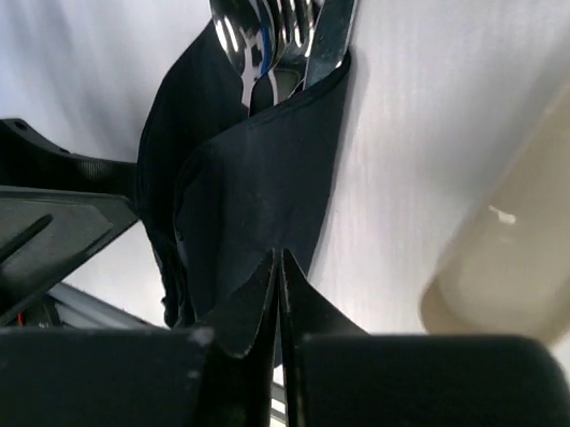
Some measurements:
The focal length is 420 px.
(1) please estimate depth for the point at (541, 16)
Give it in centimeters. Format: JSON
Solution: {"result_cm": 12.8}
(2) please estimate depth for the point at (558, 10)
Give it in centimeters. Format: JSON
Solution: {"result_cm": 12.6}
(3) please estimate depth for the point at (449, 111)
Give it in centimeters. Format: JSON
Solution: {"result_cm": 15.5}
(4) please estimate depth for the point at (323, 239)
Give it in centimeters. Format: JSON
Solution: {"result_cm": 21.3}
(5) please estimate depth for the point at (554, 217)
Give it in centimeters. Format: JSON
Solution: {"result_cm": 14.9}
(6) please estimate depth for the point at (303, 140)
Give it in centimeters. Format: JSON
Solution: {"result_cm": 18.9}
